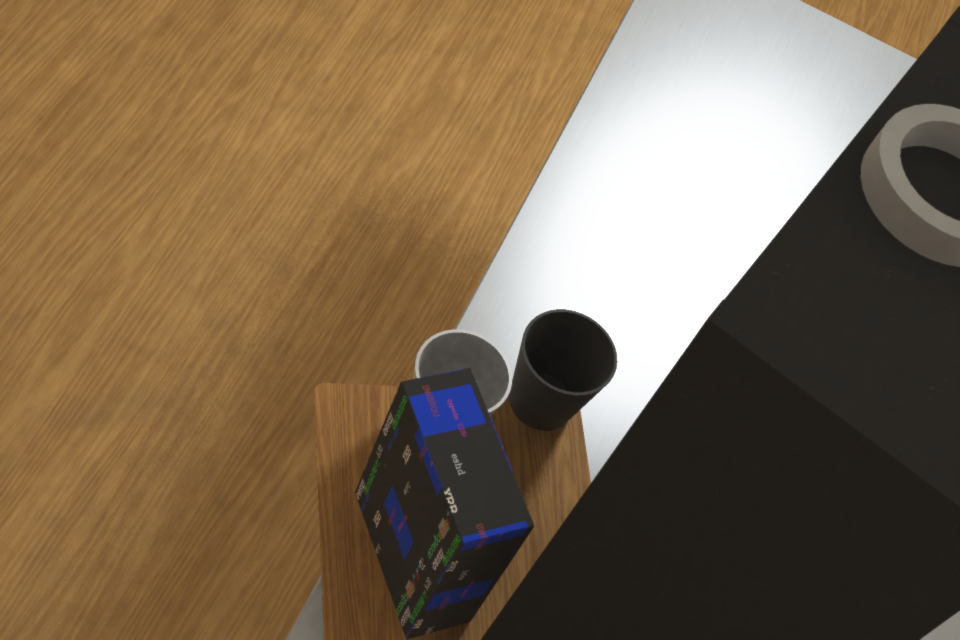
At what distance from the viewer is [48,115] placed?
2348 mm

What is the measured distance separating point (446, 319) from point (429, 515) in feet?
3.851

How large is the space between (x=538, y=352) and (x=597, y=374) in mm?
63

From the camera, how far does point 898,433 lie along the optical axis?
0.787 metres

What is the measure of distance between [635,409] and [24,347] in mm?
1038

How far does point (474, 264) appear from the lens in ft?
7.883

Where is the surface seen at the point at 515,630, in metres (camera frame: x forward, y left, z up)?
(1.144, -0.027, -0.238)

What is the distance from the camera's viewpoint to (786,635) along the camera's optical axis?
36.82 inches

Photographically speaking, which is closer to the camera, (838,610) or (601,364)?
(838,610)

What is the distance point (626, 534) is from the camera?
0.971 meters

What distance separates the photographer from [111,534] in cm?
200.8

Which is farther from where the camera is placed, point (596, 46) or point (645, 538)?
point (596, 46)

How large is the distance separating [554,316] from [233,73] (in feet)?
4.157

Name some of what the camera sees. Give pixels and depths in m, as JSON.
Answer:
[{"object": "cup", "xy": [563, 364], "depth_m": 1.438}]

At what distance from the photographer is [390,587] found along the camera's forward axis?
1.291 m

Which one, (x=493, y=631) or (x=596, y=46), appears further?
(x=596, y=46)

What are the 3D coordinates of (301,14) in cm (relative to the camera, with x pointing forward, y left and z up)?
(259.7, 31.0, 53.1)

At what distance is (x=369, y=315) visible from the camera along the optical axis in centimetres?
230.0
